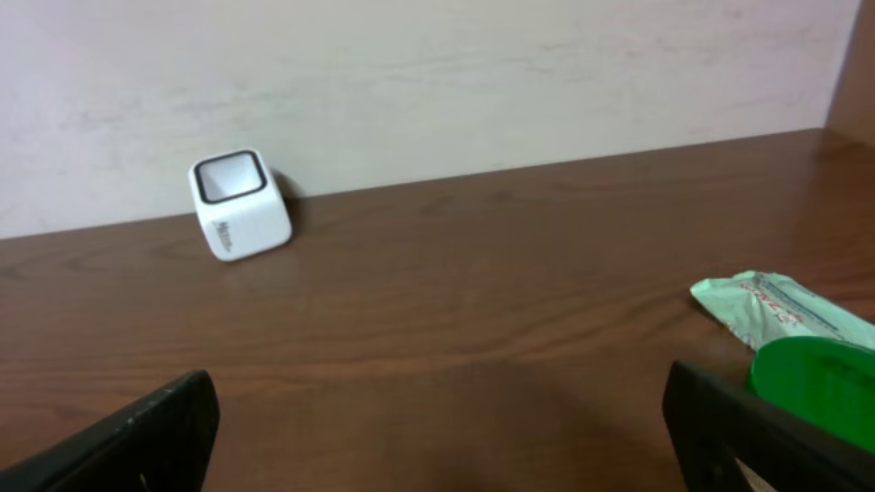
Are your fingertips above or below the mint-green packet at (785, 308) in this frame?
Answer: below
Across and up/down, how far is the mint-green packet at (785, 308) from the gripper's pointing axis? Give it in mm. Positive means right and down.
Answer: [232, 88]
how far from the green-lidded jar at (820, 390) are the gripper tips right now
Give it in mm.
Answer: 185
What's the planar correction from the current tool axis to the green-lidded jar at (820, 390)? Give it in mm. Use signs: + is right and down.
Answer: [161, 60]
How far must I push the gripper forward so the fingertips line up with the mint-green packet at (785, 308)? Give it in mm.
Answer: 177
